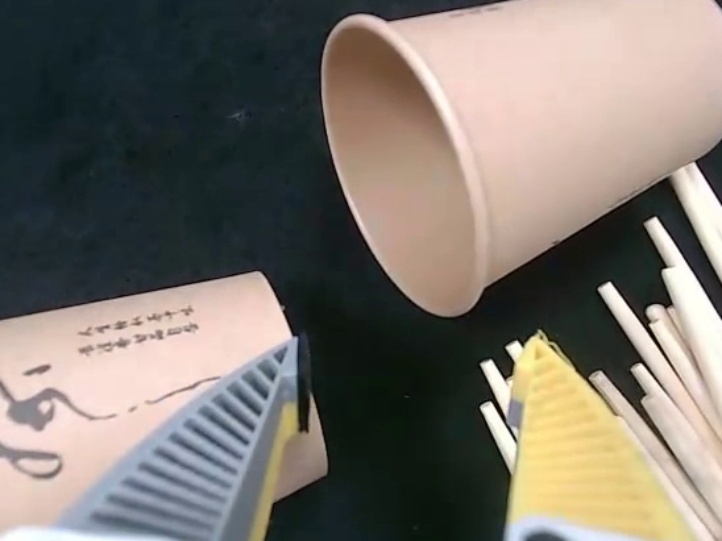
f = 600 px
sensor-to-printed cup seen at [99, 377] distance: 11 cm
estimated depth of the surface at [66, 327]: 12 cm
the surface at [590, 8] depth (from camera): 13 cm
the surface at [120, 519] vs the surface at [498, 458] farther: The surface at [498, 458]
